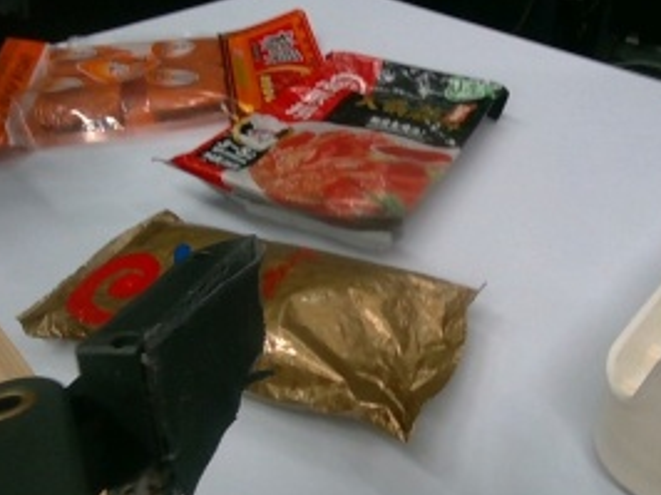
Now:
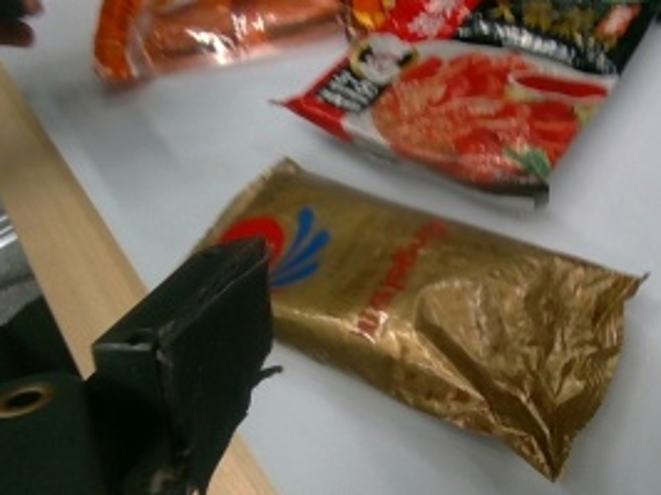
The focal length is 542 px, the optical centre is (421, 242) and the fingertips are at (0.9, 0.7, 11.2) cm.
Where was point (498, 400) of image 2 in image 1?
[358, 384]
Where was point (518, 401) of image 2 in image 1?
[376, 387]
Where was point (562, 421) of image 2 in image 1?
[415, 400]
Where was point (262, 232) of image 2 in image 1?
[138, 264]
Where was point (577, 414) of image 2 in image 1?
[428, 391]
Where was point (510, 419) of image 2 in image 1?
[368, 396]
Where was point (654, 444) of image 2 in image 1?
[497, 424]
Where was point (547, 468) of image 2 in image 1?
[401, 433]
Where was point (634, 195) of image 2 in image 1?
[474, 237]
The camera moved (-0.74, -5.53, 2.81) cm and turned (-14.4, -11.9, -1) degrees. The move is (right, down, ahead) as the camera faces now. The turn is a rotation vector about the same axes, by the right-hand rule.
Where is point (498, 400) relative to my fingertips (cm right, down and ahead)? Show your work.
In image 1: (358, 384)
Lens distortion: small
With the camera's turn undone = (358, 384) rotated by (14.4, 11.9, 1) degrees = (471, 244)
Shift in y = 244 - 400 = -156 px
Pixels from centre = 244 - 242 = 2 px
Depth = (focal length * move down - pixels from centre * move ahead) / shift = (542 * (-5.53) - 2 * 2.81) / (-156) = (-2997.26 - 5.62) / (-156) = -3002.88 / (-156) = 19.2 cm
Right of the camera = (x - centre x) * depth / focal length = (498 - 421) * 19.2 / 542 = 2.7 cm
Down from the camera = (y - centre y) * depth / focal length = (400 - 242) * 19.2 / 542 = 5.6 cm
Offset = (right, down, depth) - fingertips = (2.7, 5.6, 19.2) - (0.9, 0.7, 11.2) = (1.8, 4.9, 8.0) cm
Is that point where the fingertips would close? no
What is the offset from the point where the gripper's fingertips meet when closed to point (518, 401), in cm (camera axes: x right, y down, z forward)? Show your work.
In image 1: (376, 387)
Lens distortion: small
With the camera's turn undone = (376, 387) rotated by (14.4, 11.9, 1) degrees = (488, 247)
Shift in y = 247 - 401 = -154 px
Pixels from centre = 247 - 242 = 5 px
Depth = (focal length * move down - pixels from centre * move ahead) / shift = (542 * (-5.53) - 5 * 2.81) / (-154) = (-2997.26 - 14.05) / (-154) = -3011.31 / (-154) = 19.6 cm
Right of the camera = (x - centre x) * depth / focal length = (518 - 421) * 19.6 / 542 = 3.5 cm
Down from the camera = (y - centre y) * depth / focal length = (401 - 242) * 19.6 / 542 = 5.7 cm
Offset = (right, down, depth) - fingertips = (3.5, 5.7, 19.6) - (0.9, 0.7, 11.2) = (2.6, 5.0, 8.4) cm
Is that point where the fingertips would close? no
